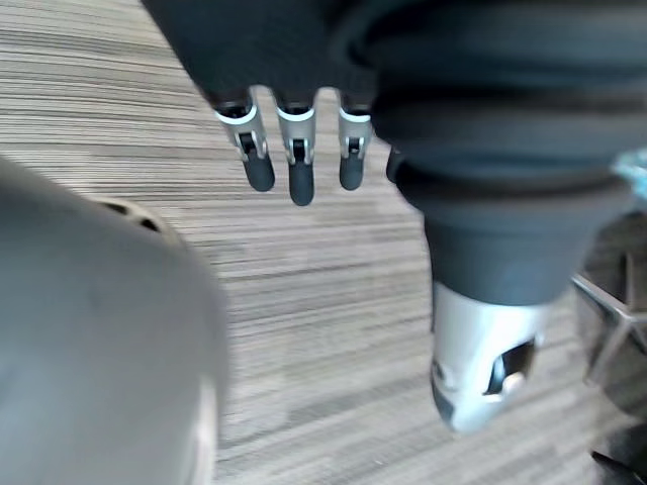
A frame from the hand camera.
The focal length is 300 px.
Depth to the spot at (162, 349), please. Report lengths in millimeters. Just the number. 148
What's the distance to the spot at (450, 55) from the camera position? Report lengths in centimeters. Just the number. 4.1
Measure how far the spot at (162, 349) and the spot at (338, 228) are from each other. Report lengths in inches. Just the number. 19.4
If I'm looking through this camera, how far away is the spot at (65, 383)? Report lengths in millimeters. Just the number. 99
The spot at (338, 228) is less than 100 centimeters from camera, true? Yes
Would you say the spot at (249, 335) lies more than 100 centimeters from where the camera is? No
